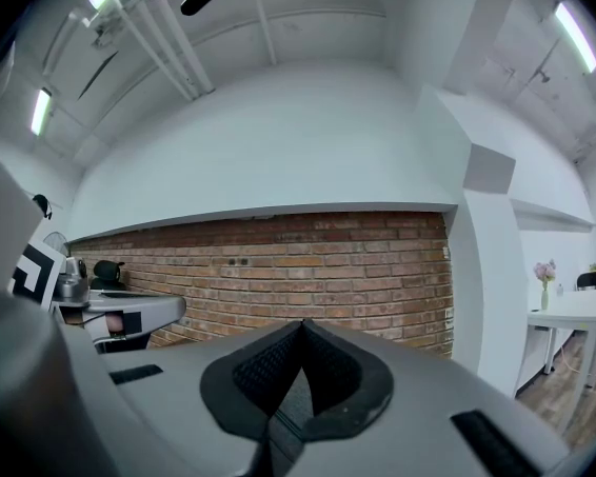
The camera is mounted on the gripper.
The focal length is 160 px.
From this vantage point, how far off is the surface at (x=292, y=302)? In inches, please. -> 27.1 in
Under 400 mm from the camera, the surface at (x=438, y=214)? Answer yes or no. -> no
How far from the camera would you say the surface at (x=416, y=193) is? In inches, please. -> 23.5 in
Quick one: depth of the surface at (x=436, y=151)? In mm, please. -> 615 mm
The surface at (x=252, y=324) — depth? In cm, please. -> 68.7 cm
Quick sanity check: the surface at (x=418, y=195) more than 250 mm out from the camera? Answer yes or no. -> yes
